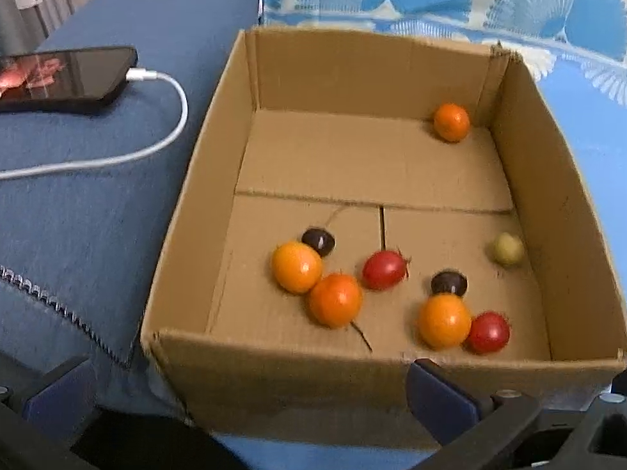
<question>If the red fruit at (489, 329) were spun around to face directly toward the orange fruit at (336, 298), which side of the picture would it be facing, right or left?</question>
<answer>left</answer>
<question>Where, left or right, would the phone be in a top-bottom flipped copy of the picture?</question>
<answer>left</answer>
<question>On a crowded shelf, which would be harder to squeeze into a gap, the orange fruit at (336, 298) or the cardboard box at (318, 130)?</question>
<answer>the cardboard box</answer>
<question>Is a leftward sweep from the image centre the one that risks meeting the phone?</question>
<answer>yes</answer>
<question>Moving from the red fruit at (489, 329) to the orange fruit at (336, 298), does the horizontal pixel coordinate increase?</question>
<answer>no</answer>
